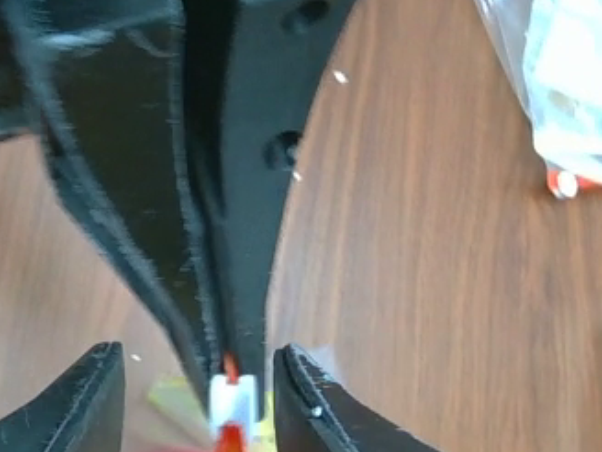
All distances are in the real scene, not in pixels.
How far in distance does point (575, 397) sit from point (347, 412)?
1.387ft

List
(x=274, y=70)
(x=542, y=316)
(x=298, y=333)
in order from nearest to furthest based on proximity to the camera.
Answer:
1. (x=274, y=70)
2. (x=298, y=333)
3. (x=542, y=316)

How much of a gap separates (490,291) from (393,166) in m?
0.105

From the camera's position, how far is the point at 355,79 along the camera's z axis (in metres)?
0.527

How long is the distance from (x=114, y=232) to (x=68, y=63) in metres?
0.045

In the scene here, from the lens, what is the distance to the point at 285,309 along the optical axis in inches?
17.53

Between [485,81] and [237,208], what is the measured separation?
1.497 ft

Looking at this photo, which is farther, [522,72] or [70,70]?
[522,72]

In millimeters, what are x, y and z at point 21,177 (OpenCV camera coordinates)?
(-171, -30, 425)

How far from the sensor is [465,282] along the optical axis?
49.1 centimetres

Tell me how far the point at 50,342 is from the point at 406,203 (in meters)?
0.251

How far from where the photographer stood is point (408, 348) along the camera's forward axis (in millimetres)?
460

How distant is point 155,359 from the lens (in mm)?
408

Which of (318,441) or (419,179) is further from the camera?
(419,179)

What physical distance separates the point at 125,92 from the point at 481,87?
48.3 cm

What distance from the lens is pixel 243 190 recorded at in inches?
5.53

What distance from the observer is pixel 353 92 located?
52.3 centimetres

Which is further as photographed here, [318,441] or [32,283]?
[32,283]

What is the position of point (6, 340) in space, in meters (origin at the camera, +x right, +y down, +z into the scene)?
(-0.166, 0.064, 0.387)

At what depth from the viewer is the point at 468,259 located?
0.498 metres

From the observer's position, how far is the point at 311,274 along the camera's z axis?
0.459 m

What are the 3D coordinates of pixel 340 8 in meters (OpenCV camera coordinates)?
(0.006, -0.034, 0.116)

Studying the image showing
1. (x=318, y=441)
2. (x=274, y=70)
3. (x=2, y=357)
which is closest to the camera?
(x=318, y=441)
